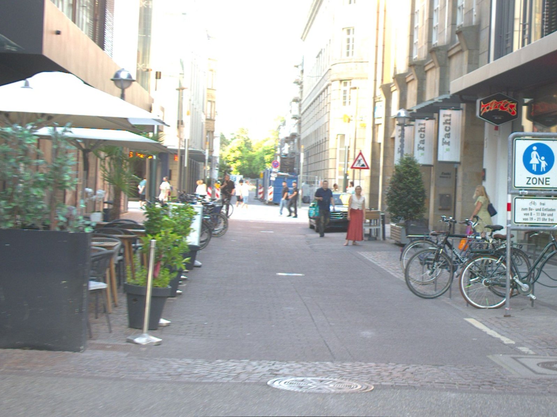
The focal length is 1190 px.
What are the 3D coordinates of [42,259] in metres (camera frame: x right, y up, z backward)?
(-1.96, -0.42, -9.93)

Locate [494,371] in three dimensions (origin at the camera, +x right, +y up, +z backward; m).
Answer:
(1.86, -1.39, -10.21)

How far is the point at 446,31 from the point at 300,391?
1360 inches

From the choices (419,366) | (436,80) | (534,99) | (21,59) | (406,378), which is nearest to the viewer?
(406,378)

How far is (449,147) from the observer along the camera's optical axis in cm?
3304

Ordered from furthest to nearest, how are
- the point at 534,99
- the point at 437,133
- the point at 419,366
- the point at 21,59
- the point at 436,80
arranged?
the point at 436,80 > the point at 437,133 > the point at 534,99 > the point at 21,59 > the point at 419,366

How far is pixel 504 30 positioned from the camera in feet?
96.5

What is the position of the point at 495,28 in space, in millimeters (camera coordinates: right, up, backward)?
(5851, 4847, -32167)

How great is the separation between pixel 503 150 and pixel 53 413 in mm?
23471

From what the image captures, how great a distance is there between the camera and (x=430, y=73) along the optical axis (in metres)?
42.3

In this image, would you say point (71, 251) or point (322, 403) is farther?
point (71, 251)

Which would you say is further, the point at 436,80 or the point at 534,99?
the point at 436,80

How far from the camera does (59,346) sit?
32.7ft

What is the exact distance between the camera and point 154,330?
11688mm

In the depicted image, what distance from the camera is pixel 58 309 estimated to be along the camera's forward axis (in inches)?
390

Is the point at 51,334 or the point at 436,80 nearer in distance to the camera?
the point at 51,334

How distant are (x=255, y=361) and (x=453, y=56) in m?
28.3

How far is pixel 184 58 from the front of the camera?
78.0 m

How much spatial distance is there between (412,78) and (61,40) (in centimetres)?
2699

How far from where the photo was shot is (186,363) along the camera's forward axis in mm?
10184

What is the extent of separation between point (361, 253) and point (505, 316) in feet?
47.8

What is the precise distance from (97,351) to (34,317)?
77 centimetres

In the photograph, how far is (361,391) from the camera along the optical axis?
8783 millimetres
